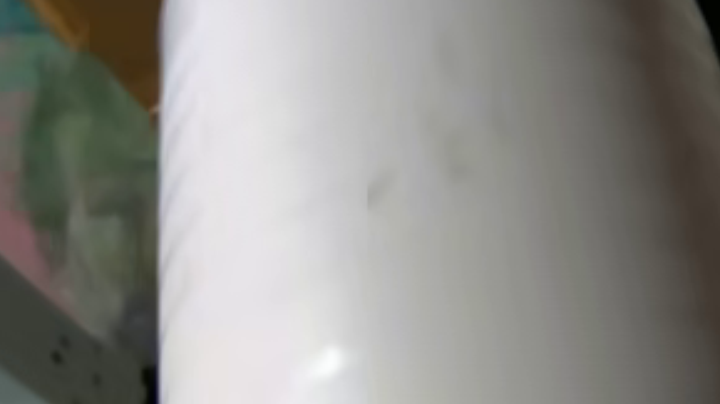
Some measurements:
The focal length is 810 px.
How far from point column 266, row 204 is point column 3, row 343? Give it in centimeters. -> Roughly 36.7cm.
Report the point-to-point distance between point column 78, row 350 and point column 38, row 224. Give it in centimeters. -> Roughly 66.6cm in a straight line.
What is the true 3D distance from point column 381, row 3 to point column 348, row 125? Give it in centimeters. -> Estimated: 1.4cm.
